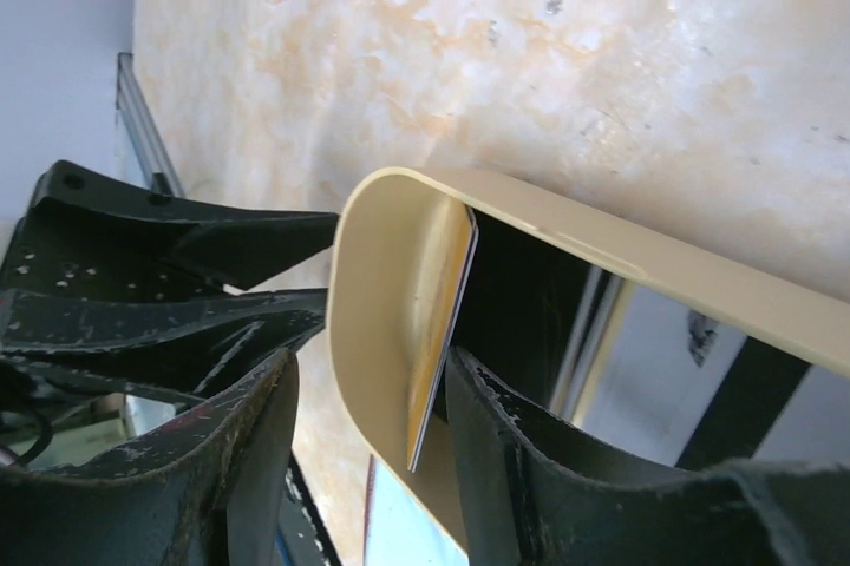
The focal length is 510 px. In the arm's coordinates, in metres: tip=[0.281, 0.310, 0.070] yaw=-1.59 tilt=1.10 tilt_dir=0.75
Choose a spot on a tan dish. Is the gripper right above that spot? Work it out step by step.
Tan dish: at (821, 329)
Where the gripper would land: (490, 330)
Gap right in the picture ≈ 0.095 m
Gap up in the picture ≈ 0.025 m
Picture right, in the arm's axes = (cos(yaw), sin(yaw)) = (cos(-1.59), sin(-1.59)) = (-0.019, -1.000)
Picture up, in the arm's axes = (-sin(yaw), cos(yaw)) = (1.000, -0.019)
Move = gap right × picture right + gap up × picture up = 0.095 × (-0.019, -1.000) + 0.025 × (1.000, -0.019) = (0.023, -0.095) m
Target = tip + move = (0.281, 0.310) + (0.023, -0.095) = (0.304, 0.215) m
Distance to move = √(0.023² + (-0.095)²) = 0.098 m
Lined up (within 0.02 m)? 0.098 ≥ 0.02, so no
